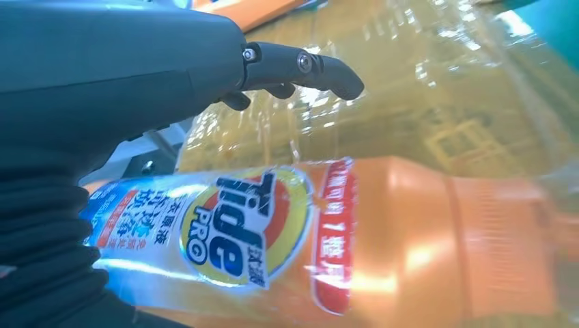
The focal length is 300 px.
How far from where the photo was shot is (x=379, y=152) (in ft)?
0.693
